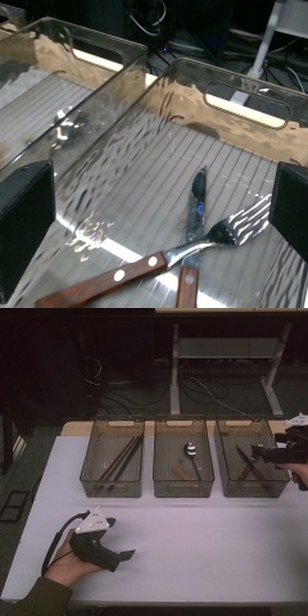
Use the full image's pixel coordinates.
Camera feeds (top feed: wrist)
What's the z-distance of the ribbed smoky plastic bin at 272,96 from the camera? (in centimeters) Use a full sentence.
Relative to the camera, the ribbed smoky plastic bin at 272,96 sits at a depth of 26.5 centimeters.
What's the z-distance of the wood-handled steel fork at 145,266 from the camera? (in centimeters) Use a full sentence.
Relative to the camera, the wood-handled steel fork at 145,266 sits at a depth of 20.8 centimeters.
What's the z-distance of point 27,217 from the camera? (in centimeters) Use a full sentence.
Relative to the camera, point 27,217 sits at a depth of 7.5 centimeters.
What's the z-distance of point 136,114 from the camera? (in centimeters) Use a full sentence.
Relative to the camera, point 136,114 sits at a depth of 24.9 centimeters.
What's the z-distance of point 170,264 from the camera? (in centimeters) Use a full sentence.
Relative to the camera, point 170,264 sits at a depth of 21.7 centimeters.
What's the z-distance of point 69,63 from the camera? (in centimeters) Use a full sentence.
Relative to the camera, point 69,63 sits at a depth of 36.8 centimeters.
